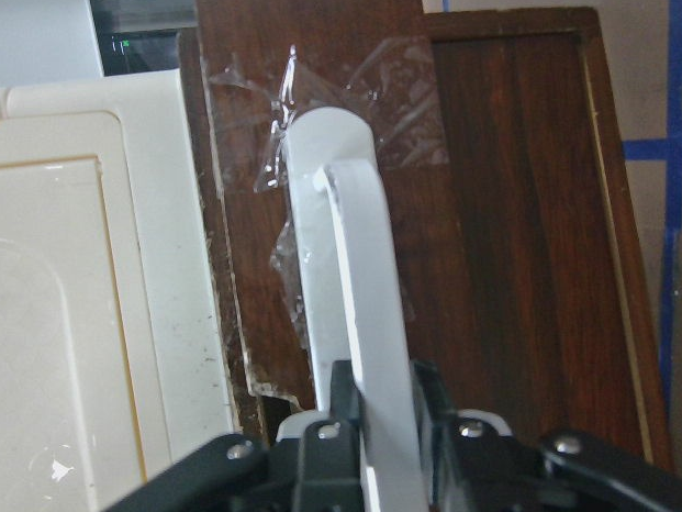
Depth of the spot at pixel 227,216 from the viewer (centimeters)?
Measured from the camera, the spot at pixel 227,216 is 16.4 centimetres away.
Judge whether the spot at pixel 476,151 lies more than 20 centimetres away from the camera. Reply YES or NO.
YES
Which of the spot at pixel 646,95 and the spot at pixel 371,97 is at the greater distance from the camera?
Comparing the spot at pixel 371,97 and the spot at pixel 646,95, the more distant object is the spot at pixel 646,95.
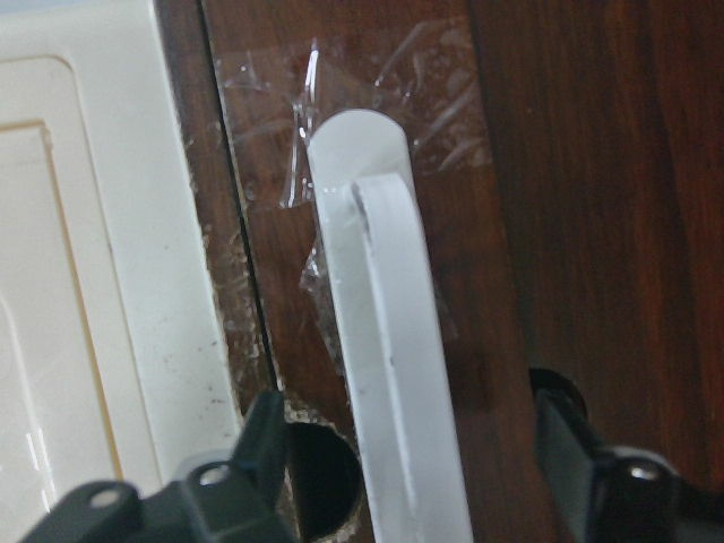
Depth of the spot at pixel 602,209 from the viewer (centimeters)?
Measured from the camera, the spot at pixel 602,209 is 17.4 centimetres away.
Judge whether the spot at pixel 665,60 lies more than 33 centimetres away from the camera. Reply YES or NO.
NO
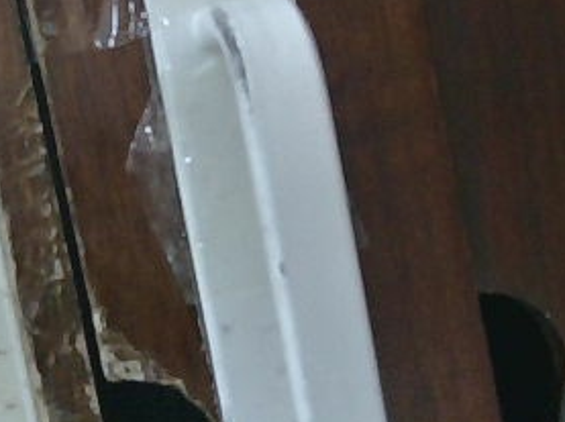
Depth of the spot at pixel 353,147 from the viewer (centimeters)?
Measured from the camera, the spot at pixel 353,147 is 19.1 centimetres away.
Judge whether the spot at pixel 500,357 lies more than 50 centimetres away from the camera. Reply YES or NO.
NO
